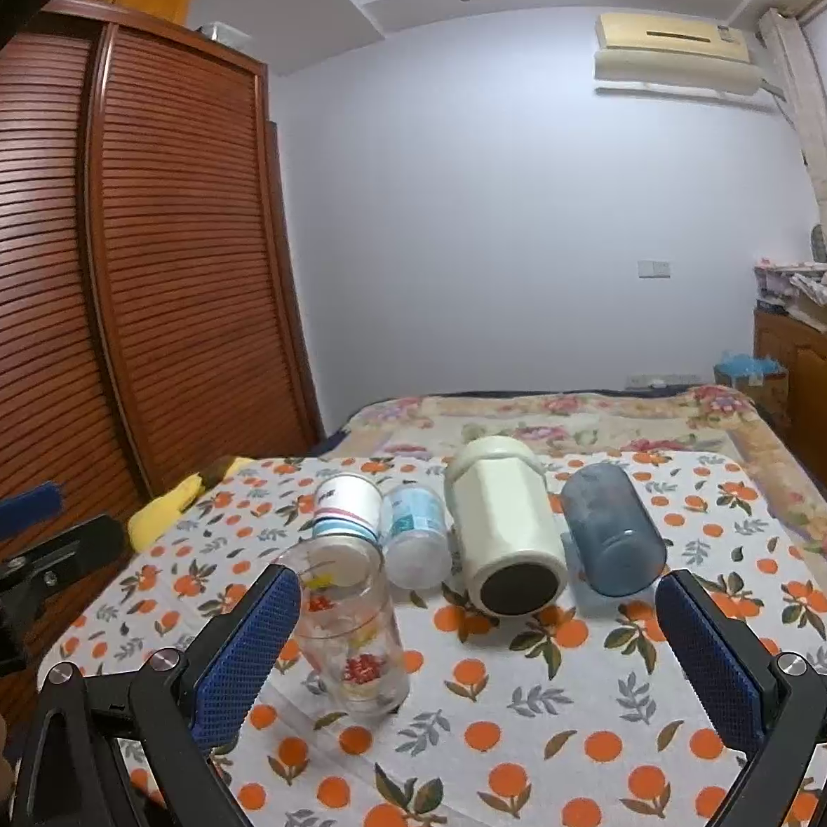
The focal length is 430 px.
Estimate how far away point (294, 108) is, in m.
1.79
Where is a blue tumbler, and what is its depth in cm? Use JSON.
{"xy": [620, 545], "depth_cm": 27.8}
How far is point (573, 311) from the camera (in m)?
2.14
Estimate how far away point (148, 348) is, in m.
0.76
